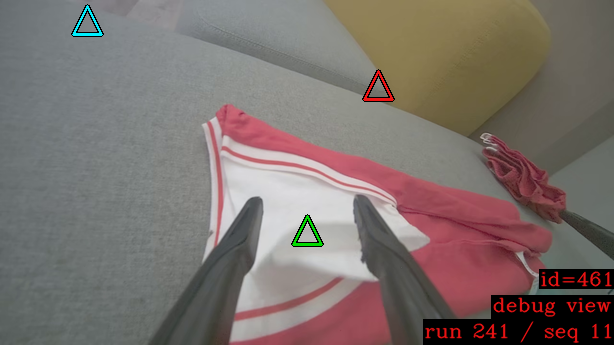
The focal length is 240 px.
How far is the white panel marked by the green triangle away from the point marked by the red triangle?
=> 620 millimeters
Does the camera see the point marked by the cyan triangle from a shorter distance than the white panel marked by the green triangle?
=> No
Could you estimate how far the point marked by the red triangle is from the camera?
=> 666 millimeters
